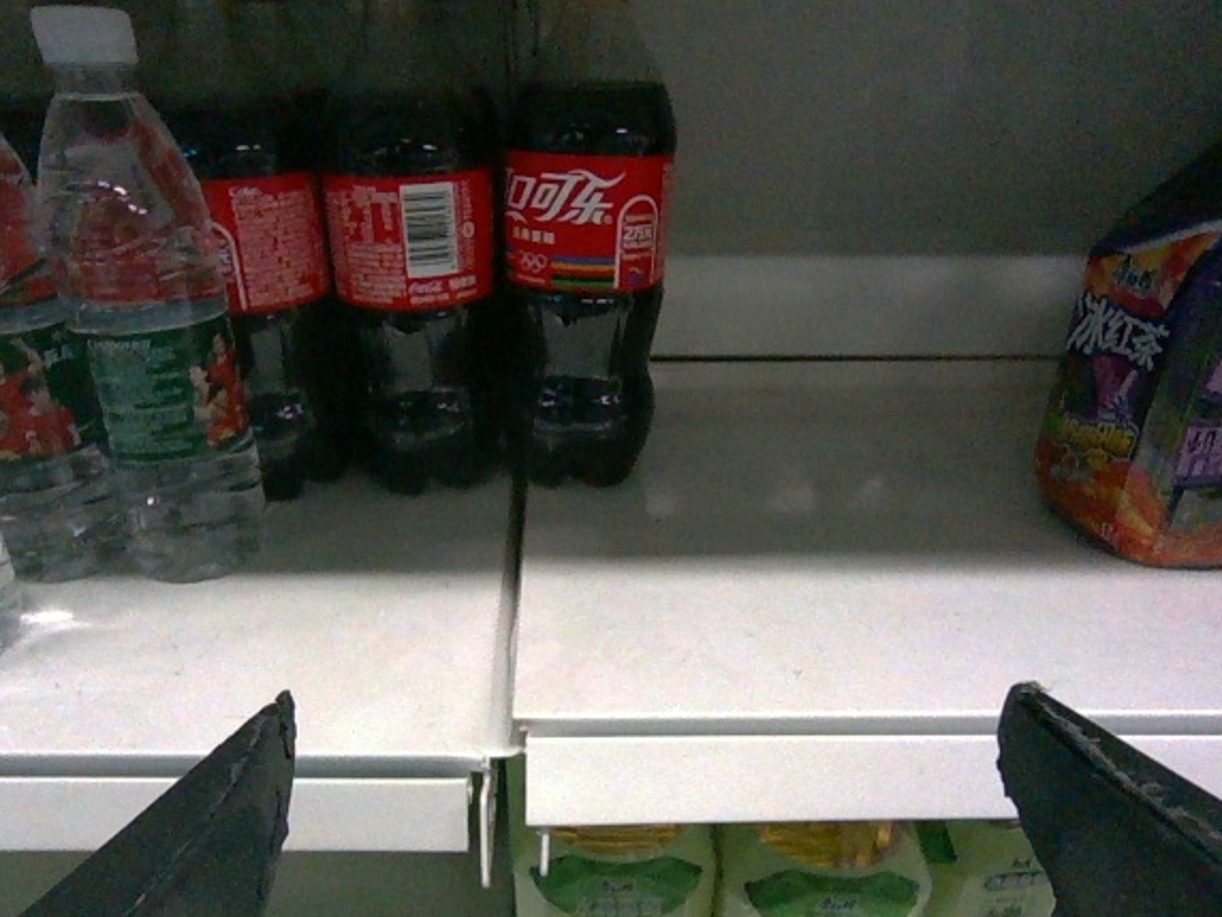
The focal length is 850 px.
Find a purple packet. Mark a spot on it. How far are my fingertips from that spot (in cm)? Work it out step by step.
Where the fingertips would meet: at (635, 721), depth ≈ 10.1 cm
Purple packet: at (1141, 385), depth ≈ 35.6 cm
Forward = object depth - fingertip depth = 35.6 - 10.1 = 25.5 cm
Right of the fingertips ≈ 23.7 cm
Down from the fingertips ≈ -8.3 cm
Straight-line distance = √(forward² + right² + down²) = √(25.5² + 23.7² + (-8.3)²) = 35.8 cm
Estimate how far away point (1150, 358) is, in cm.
35.2
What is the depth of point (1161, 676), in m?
0.315
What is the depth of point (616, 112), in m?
0.368
